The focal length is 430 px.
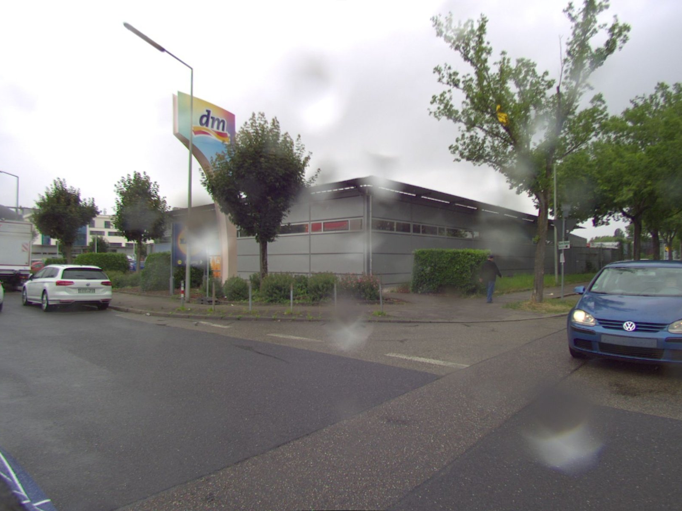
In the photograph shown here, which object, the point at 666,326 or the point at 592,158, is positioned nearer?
the point at 666,326

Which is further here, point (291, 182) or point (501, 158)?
point (291, 182)

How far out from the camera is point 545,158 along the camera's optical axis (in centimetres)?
1293

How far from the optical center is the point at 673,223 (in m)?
49.5

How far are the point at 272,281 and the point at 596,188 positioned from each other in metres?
21.1

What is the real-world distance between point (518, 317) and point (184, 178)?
11797 mm

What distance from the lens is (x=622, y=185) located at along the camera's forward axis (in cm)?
2457

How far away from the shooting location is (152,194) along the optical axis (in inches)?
969

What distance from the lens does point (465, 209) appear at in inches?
1091

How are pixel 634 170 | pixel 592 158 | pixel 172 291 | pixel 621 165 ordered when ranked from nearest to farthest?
pixel 172 291
pixel 621 165
pixel 634 170
pixel 592 158

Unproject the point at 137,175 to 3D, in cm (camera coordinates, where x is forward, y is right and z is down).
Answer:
(2416, -1153, -440)

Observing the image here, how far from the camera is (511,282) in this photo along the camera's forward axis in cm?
1938

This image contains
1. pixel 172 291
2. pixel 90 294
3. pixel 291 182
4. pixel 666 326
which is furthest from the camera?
pixel 172 291

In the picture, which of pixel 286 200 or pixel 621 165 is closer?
pixel 286 200

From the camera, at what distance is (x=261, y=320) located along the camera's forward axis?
11.1 meters

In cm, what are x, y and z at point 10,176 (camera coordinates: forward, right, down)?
(3487, -2698, -628)

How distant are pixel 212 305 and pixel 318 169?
662cm

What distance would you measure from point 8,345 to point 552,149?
47.1ft

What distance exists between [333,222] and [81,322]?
12819 millimetres

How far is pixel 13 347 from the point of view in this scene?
7.36 meters

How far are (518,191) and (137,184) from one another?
2599 cm

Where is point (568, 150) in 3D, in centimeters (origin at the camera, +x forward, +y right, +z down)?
(1399, 754, -339)

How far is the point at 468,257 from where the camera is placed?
16404mm
